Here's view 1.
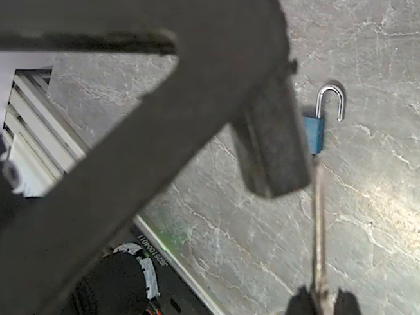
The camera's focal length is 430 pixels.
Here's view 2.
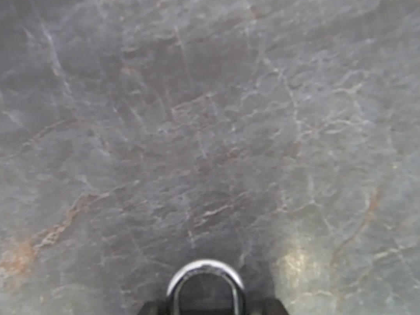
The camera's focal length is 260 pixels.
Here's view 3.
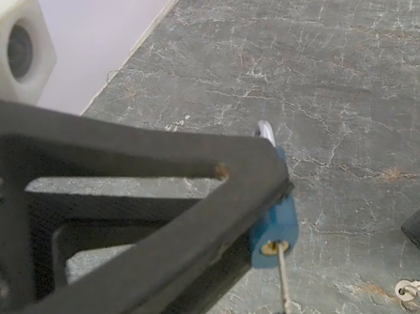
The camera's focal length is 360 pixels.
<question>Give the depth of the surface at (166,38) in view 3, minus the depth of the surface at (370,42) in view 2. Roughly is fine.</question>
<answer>48 centimetres</answer>
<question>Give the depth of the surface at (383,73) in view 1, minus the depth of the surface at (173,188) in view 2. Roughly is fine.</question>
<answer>18 centimetres</answer>
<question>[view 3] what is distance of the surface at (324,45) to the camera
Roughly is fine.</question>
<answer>approximately 42 centimetres</answer>
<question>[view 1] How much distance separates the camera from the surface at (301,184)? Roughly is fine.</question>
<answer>approximately 7 centimetres</answer>
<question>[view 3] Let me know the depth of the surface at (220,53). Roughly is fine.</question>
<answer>approximately 49 centimetres</answer>
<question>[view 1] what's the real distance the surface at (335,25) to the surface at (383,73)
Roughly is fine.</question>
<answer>approximately 5 centimetres</answer>
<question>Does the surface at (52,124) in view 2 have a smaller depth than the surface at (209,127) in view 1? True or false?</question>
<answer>false</answer>
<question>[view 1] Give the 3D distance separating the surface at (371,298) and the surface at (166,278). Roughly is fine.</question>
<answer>approximately 21 centimetres</answer>
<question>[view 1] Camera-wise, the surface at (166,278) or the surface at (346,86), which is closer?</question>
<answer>the surface at (346,86)</answer>
